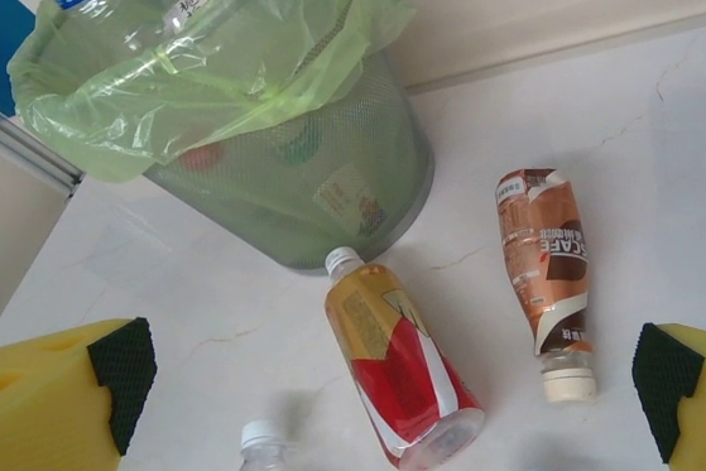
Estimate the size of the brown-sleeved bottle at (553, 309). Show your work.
Physical size ≈ 16.1 cm
Endpoints: (532, 170), (567, 401)
Size in the image = √((567 - 532)² + (401 - 170)²) = 234 px
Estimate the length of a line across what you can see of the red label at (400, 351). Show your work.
Physical size ≈ 6.1 cm
Endpoints: (355, 381), (428, 333)
Size in the image = √((428 - 355)² + (381 - 333)²) = 87 px
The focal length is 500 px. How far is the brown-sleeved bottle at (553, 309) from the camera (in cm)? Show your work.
Depth = focal length · physical size / size in the image = 500 · 16.1 / 234 = 34.4 cm
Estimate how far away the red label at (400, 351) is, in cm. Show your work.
Depth = focal length · physical size / size in the image = 500 · 6.1 / 87 = 35.1 cm
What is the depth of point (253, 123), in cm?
29.8
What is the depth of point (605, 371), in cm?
33.3
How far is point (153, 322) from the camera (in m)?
0.552
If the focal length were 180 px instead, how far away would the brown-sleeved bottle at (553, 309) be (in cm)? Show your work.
Depth = focal length · physical size / size in the image = 180 · 16.1 / 234 = 12.4 cm
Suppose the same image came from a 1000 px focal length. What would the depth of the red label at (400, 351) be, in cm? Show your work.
Depth = focal length · physical size / size in the image = 1000 · 6.1 / 87 = 70.1 cm
